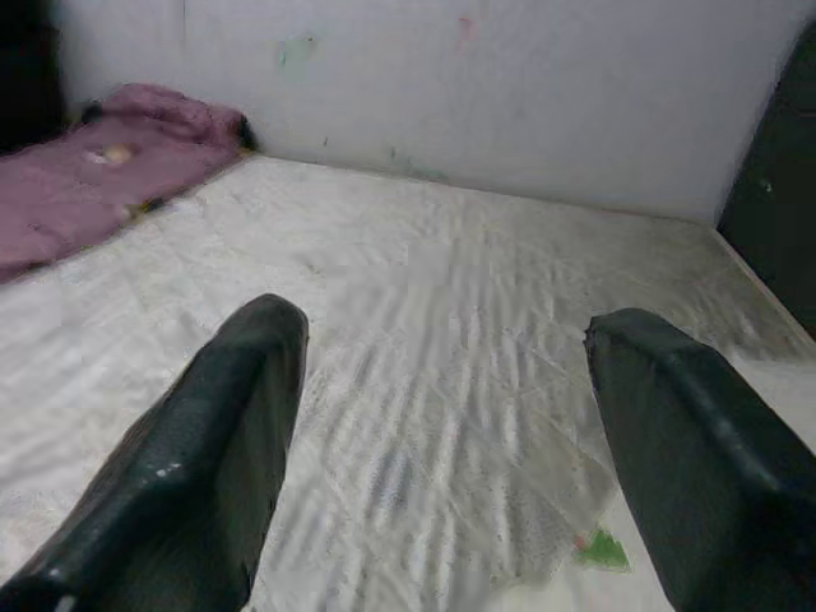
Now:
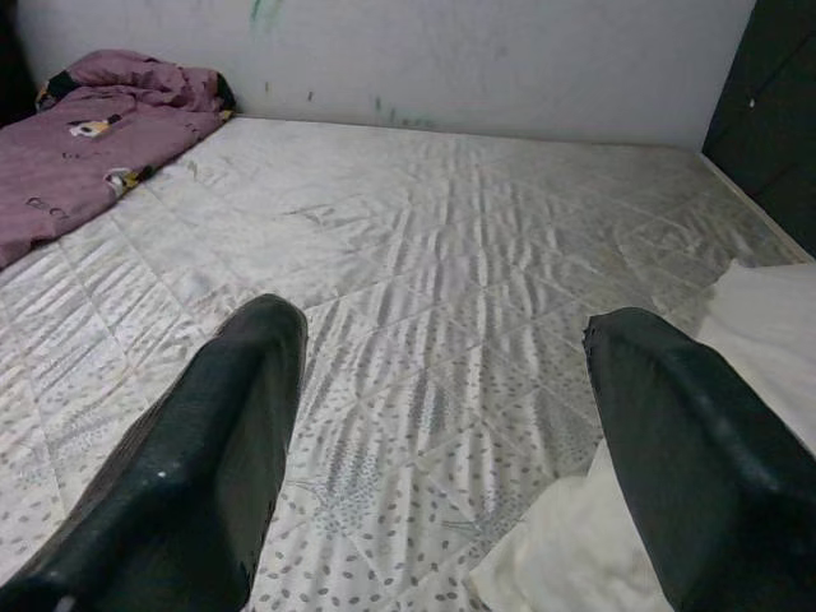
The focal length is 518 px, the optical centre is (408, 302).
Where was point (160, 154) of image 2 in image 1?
[171, 187]
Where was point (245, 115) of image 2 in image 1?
[263, 154]
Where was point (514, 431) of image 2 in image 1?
[480, 519]
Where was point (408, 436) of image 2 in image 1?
[367, 514]
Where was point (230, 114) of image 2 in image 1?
[248, 152]
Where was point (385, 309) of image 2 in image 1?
[366, 370]
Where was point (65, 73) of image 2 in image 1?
[97, 103]
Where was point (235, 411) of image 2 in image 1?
on the gripper
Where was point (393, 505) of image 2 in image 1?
[337, 593]
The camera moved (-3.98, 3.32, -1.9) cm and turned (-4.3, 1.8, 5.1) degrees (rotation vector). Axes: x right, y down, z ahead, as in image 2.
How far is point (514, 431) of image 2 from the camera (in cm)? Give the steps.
In image 1: (480, 519)
Lens distortion: small
With the camera's turn undone = (480, 519) rotated by (4.3, -1.8, -5.1) degrees = (478, 468)
Shift in y = 468 - 431 = 37 px
Pixels from centre = 468 - 302 = 166 px
Depth = (focal length * move down - pixels from centre * move ahead) / shift = (518 * 3.32 - 166 * (-1.9)) / 37 = (1719.76 - (-315.4)) / 37 = 2035.16 / 37 = 55.0 cm
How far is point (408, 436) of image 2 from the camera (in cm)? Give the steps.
In image 1: (367, 514)
Lens distortion: small
With the camera's turn undone = (367, 514) rotated by (4.3, -1.8, -5.1) degrees = (369, 474)
Shift in x = 369 - 408 = -39 px
Pixels from centre = 369 - 408 = -39 px
Depth = (focal length * move right - pixels from centre * move ahead) / shift = (518 * (-3.98) - (-39) * (-1.9)) / (-39) = (-2061.64 - 74.1) / (-39) = -2135.74 / (-39) = 54.8 cm
